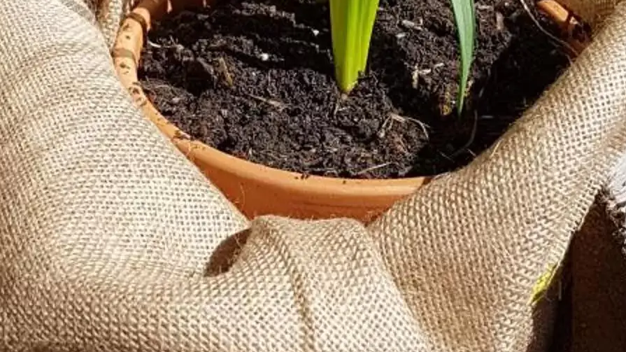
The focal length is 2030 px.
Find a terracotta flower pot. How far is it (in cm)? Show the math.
Location: (257, 175)
Endpoints: (119, 32), (429, 179)
Span in the image = sqrt((429 - 119)^2 + (179 - 32)^2) = 343 px
Actual span ≈ 14.8 cm
Distance from the camera = focal length * actual span / span in the image = 2030 * 14.8 / 343 = 87.6 cm
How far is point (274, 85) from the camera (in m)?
0.937
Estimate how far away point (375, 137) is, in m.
0.910
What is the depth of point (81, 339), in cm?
75.5
